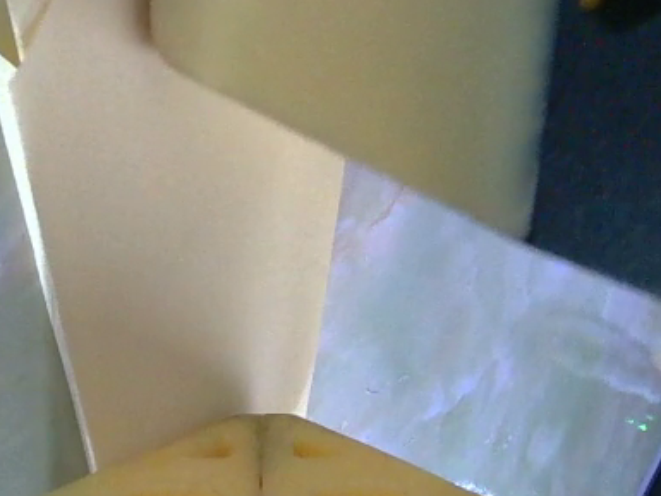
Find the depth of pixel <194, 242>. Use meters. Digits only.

0.077

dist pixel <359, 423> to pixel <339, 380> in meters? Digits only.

0.013

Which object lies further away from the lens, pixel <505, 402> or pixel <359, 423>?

pixel <505, 402>

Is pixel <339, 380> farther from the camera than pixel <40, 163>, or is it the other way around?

pixel <339, 380>

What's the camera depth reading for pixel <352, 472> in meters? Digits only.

0.076

